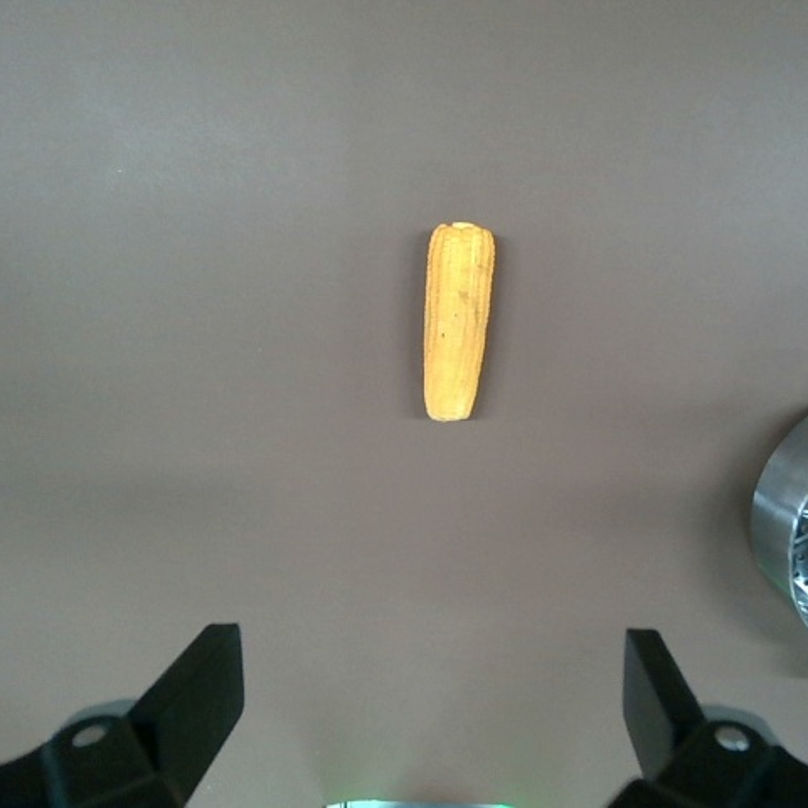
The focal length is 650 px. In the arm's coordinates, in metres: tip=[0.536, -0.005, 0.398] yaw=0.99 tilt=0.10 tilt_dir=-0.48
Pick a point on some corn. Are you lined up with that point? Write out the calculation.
Corn: at (462, 244)
Going straight down, the gripper lands at: (459, 386)
Offset right in the image: about 0.004 m
Offset up in the image: about 0.109 m
Image right, in the arm's axes = (cos(yaw), sin(yaw)) = (cos(0.99), sin(0.99)) = (0.549, 0.836)
Image up, in the arm's axes = (-sin(yaw), cos(yaw)) = (-0.836, 0.549)
Move = offset right * image right + offset up * image up = 0.004 * (0.549, 0.836) + 0.109 * (-0.836, 0.549) = (-0.089, 0.063) m
New position = tip + move = (0.536, -0.005) + (-0.089, 0.063) = (0.447, 0.058) m
Distance to move = sqrt((-0.089)^2 + 0.063^2) = 0.109 m
Lined up (within 0.02 m)? 0.109 >= 0.02, so no
